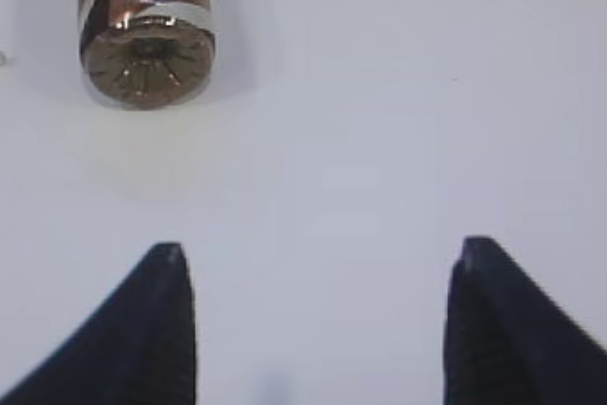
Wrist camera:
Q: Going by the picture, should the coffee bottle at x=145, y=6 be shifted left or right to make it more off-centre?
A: left
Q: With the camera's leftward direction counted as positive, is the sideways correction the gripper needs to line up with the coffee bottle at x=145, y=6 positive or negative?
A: positive
